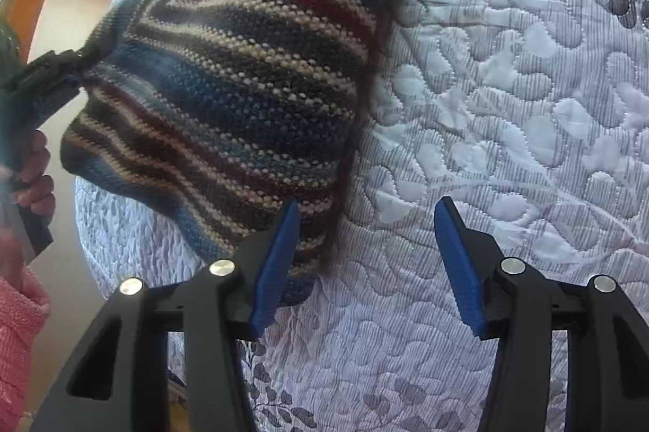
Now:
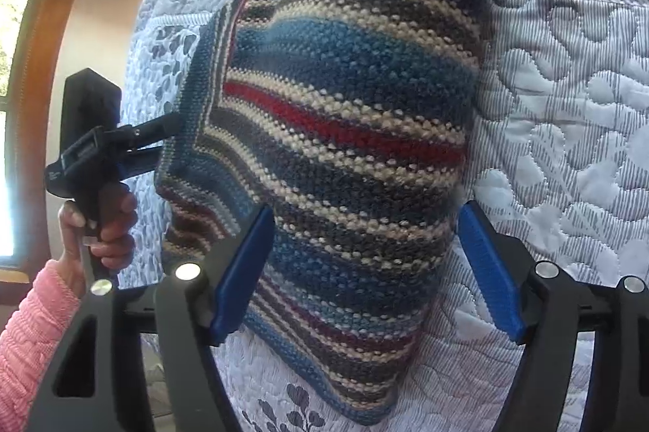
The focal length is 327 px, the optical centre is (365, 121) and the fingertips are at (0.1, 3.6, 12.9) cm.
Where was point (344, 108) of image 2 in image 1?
[283, 10]
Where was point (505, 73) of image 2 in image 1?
out of view
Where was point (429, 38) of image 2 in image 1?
out of view
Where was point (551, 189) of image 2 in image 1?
[457, 76]
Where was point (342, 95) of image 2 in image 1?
[283, 0]
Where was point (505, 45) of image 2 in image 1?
out of view
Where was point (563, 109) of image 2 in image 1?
[465, 15]
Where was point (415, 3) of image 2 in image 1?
out of view
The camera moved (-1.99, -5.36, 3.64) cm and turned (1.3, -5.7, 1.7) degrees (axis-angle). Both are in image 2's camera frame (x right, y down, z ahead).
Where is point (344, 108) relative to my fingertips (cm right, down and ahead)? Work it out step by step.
Match in image 1: (283, 10)
Lens distortion: too large to triangulate
Depth by eye: about 12.9 cm
Right of the camera = (x - centre x) * depth / focal length = (344 - 365) * 12.9 / 327 = -0.8 cm
Down from the camera = (y - centre y) * depth / focal length = (108 - 121) * 12.9 / 327 = -0.5 cm
From the fingertips = (right, down, depth) - fingertips = (-0.8, -0.5, 12.9) - (0.1, 3.6, 12.9) = (-0.9, -4.1, 0.0) cm
Between the fingers? no
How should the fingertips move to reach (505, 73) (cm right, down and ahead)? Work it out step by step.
Match in image 1: out of view, so can't triangulate
Depth by eye: about 15.1 cm
Right of the camera: about 7.0 cm
Down from the camera: about -2.4 cm
From the fingertips = (right, down, depth) - fingertips = (7.0, -2.4, 15.1) - (0.1, 3.6, 12.9) = (6.9, -6.0, 2.2) cm
Between the fingers? no
